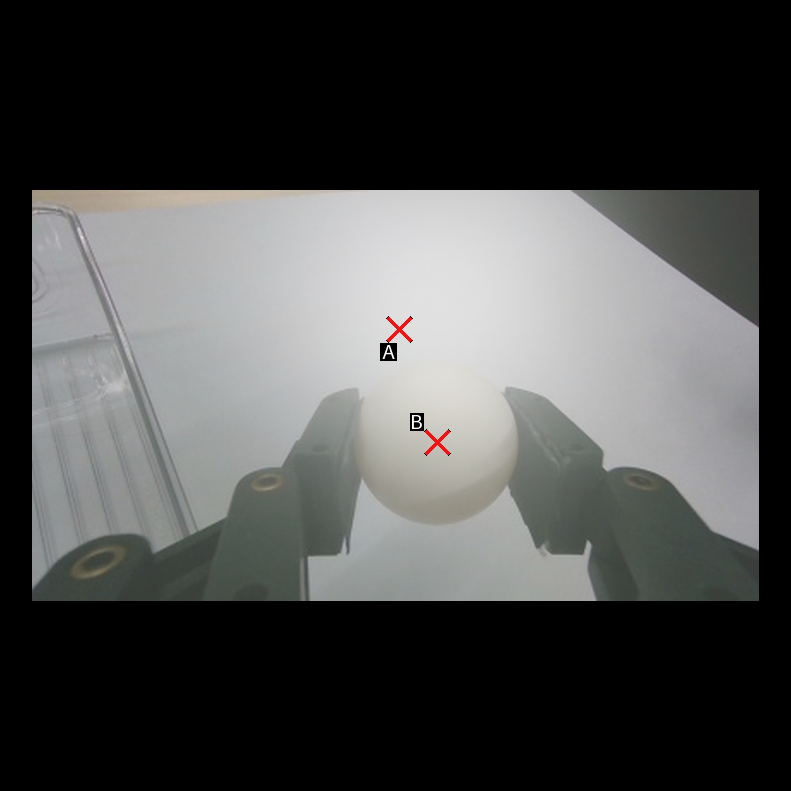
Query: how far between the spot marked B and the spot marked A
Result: 0.209 m
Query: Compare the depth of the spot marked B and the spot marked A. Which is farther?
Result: the spot marked A
